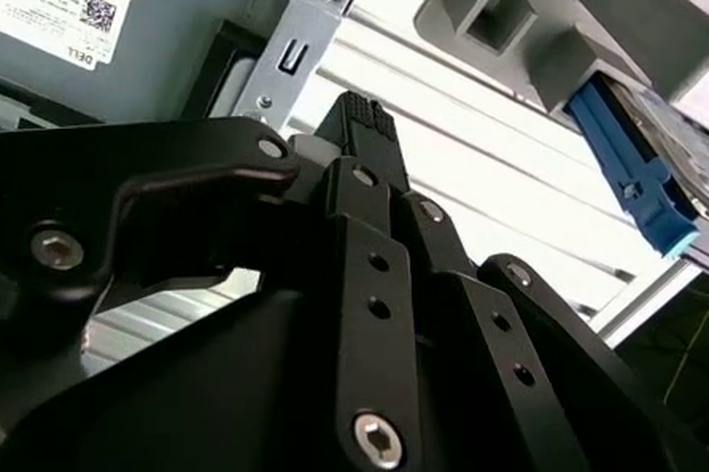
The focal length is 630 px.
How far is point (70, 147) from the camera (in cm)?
9.0
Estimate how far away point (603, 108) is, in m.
0.30
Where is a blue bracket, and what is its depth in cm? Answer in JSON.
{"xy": [636, 178], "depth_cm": 25.8}
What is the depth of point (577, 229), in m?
0.43
